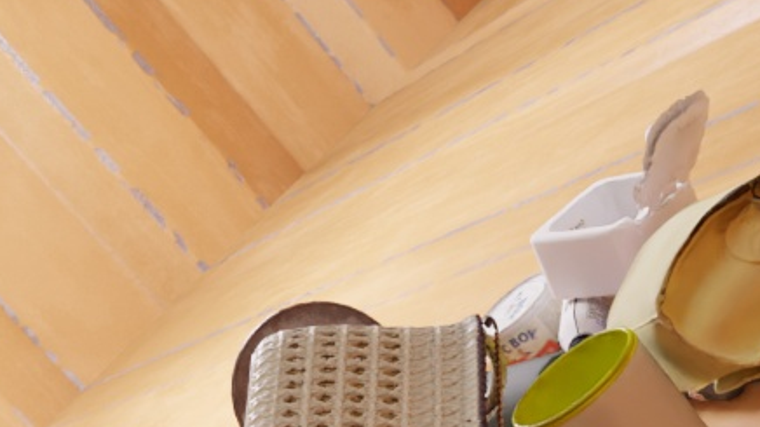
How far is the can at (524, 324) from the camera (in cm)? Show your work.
Endpoints: (525, 278), (555, 353)
Physical span ≈ 6.5 cm
Span in pixels = sqrt((555 - 525)^2 + (353 - 278)^2) = 81 px
Focal length ≈ 1600 px
Distance = focal length * physical span / span in pixels = 1600 * 6.5 / 81 = 128.4 cm
